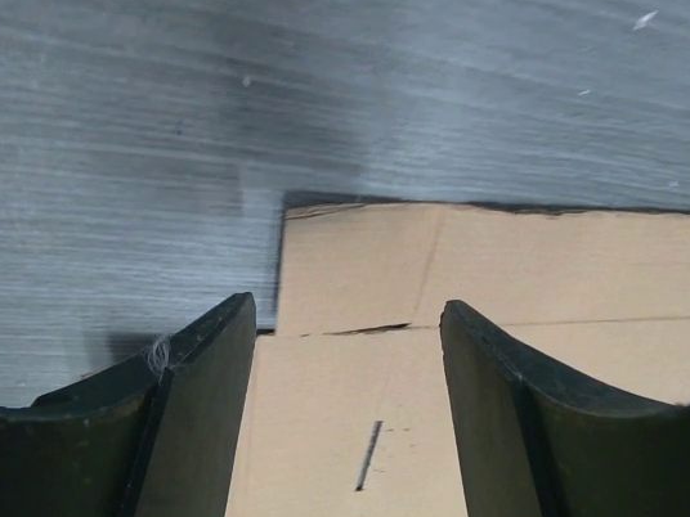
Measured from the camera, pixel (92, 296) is 6.8in away.
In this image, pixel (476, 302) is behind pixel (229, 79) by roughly 3.0in.
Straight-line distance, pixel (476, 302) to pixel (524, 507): 5.7in.
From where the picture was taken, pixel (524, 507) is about 3.1in away.
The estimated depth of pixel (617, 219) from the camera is 8.3in.
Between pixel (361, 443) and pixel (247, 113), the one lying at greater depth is pixel (361, 443).
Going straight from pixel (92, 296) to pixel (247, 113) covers 3.3in.
